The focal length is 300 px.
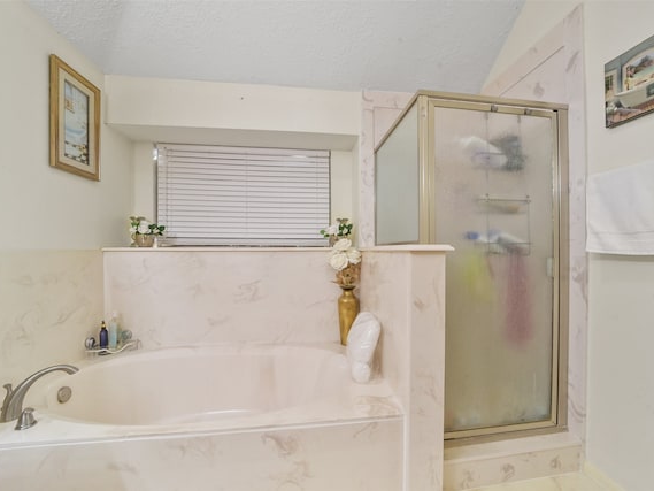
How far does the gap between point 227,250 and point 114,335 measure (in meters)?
0.78

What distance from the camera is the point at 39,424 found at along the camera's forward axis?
3.56ft

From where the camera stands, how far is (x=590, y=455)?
131 centimetres

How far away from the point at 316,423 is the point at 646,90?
171 centimetres

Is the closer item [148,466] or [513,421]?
[148,466]

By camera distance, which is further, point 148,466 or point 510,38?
point 510,38

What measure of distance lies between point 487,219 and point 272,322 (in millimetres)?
1417

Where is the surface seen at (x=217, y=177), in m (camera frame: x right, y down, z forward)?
(-0.80, -0.50, 2.27)

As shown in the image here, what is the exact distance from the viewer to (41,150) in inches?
56.5

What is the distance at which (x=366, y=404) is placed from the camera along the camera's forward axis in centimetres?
115

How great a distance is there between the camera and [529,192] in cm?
144

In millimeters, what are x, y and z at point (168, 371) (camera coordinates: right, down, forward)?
(-890, 714, 1752)

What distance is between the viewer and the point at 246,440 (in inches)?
40.2

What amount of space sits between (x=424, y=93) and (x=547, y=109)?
0.63 m

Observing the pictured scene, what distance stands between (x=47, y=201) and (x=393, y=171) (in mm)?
1724

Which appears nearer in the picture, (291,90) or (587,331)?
(587,331)

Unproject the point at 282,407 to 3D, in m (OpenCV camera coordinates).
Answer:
(-0.25, 0.92, 1.72)

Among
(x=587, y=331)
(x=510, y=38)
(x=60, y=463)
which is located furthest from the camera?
(x=510, y=38)

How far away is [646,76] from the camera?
1055 mm

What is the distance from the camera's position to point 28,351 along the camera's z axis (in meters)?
1.37

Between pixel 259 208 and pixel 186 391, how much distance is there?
1.26 meters

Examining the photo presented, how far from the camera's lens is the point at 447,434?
1397 mm

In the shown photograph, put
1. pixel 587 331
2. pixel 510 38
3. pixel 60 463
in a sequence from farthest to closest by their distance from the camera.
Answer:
pixel 510 38
pixel 587 331
pixel 60 463
